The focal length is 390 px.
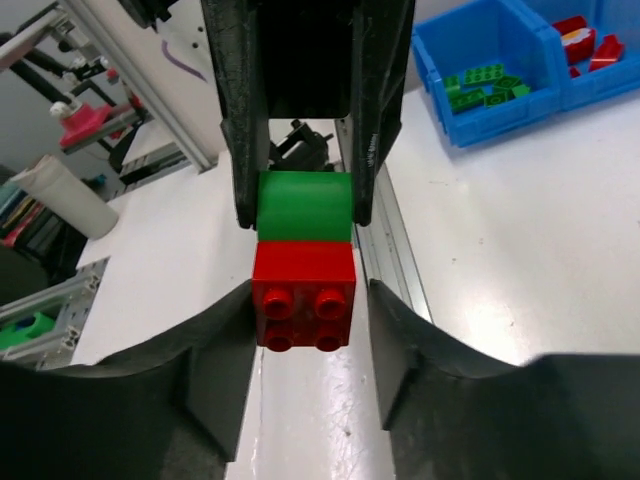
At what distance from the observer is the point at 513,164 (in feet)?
1.750

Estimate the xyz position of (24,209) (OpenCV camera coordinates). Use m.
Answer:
(-1.711, -0.156, 2.179)

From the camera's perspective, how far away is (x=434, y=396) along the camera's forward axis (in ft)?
0.178

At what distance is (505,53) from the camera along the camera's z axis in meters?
0.655

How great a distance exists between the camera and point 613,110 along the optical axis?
0.525m

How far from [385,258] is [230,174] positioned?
0.428 meters

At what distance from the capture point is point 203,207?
2.541 feet

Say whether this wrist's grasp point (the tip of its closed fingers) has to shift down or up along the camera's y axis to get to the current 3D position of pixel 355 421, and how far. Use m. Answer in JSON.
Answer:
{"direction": "down", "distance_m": 0.168}

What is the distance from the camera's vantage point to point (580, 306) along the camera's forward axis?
384 millimetres

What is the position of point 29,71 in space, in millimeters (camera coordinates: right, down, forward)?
(-914, -506, 1185)

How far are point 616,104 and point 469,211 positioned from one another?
0.255 m

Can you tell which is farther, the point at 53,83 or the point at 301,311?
the point at 53,83

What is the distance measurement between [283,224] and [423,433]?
0.082 meters

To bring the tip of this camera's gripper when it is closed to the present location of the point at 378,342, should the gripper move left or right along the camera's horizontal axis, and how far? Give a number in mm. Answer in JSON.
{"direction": "right", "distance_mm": 20}

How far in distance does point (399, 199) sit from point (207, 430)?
0.522m

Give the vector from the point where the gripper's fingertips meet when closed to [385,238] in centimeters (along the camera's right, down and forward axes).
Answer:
(8.4, -1.7, 39.5)

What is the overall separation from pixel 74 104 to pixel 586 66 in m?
1.461

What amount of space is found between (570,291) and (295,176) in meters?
0.377

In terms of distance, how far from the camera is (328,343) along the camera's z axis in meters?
0.134

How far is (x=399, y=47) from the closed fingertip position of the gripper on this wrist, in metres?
0.101

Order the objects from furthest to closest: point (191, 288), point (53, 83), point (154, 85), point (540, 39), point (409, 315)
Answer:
1. point (53, 83)
2. point (154, 85)
3. point (191, 288)
4. point (540, 39)
5. point (409, 315)

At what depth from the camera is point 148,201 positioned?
0.884m

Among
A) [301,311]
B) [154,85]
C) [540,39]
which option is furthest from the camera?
[154,85]

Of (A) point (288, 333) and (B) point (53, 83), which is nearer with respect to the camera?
(A) point (288, 333)

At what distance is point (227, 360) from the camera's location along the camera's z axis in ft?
0.323

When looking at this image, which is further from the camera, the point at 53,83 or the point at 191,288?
the point at 53,83

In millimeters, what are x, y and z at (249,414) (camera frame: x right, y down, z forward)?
(-92, 205, 452)
